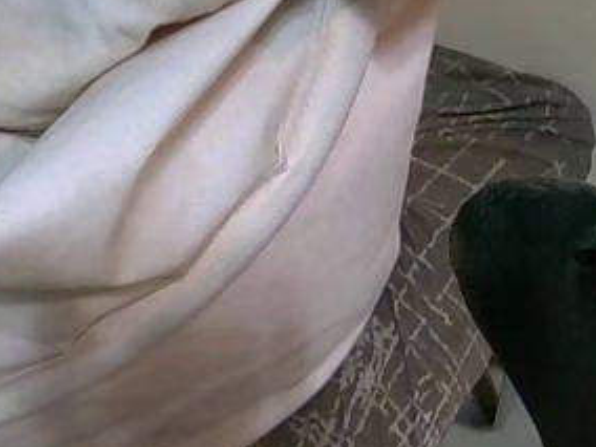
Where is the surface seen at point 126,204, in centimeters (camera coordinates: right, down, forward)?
(-4.9, -0.5, 23.6)

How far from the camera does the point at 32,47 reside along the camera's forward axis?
0.256 metres

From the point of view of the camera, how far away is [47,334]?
0.254 meters

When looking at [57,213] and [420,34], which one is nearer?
[57,213]

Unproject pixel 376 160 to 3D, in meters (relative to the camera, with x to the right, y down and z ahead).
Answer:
(0.030, -0.025, 0.344)

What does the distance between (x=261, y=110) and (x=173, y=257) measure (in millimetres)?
57

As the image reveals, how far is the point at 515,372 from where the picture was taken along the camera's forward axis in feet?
0.329

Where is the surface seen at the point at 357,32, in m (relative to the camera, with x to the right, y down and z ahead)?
(0.020, -0.067, 0.301)

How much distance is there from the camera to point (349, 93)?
1.015 feet

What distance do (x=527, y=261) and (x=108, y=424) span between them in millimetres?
270

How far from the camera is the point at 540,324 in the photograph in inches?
3.69

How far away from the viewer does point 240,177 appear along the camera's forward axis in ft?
0.899

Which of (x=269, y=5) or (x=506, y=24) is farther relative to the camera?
(x=506, y=24)

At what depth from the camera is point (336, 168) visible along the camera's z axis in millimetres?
321

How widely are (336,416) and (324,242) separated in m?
0.108

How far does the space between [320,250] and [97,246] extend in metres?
0.121

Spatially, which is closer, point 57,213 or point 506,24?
point 57,213

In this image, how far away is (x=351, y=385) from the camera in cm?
41.3

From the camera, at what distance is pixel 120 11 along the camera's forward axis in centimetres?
24.4

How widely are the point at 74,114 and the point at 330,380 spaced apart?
0.219 meters

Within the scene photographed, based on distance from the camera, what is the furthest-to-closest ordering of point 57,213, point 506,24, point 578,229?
point 506,24
point 57,213
point 578,229

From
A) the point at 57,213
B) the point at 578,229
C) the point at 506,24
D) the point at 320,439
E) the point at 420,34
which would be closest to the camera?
the point at 578,229

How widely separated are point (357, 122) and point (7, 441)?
179 mm
